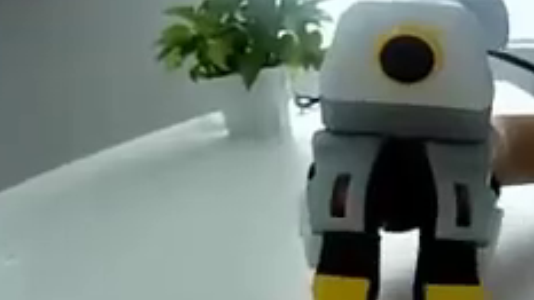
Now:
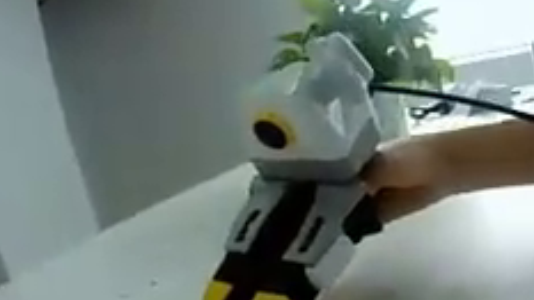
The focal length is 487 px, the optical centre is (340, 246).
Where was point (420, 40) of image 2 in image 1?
[312, 26]
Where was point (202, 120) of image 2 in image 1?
[90, 94]
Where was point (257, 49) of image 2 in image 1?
[149, 22]
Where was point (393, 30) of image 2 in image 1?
[285, 14]
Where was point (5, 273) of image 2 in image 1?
out of view
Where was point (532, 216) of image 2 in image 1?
hidden
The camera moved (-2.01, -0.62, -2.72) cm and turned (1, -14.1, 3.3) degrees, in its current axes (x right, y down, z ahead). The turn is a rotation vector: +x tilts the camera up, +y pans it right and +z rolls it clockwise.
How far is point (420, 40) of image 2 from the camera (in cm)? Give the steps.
In image 1: (312, 26)
Lens distortion: too large to triangulate
Depth ≈ 96.8 cm
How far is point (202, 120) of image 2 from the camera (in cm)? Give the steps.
In image 1: (90, 94)
Lens distortion: too large to triangulate
Depth ≈ 313.1 cm
